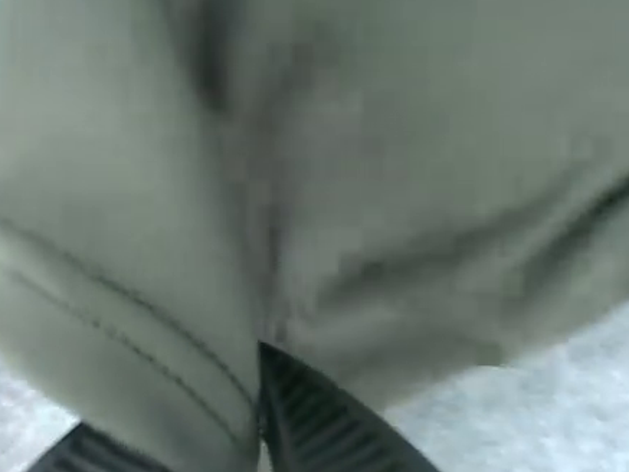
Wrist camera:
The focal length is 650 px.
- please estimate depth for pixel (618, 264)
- Pixel (618, 264) sits about 22.9 cm away.
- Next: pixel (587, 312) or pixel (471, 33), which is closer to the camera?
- It's pixel (471, 33).
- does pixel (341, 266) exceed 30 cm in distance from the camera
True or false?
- false
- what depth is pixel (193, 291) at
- Somewhere near 13.8 cm.
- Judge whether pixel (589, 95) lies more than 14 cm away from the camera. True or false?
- true
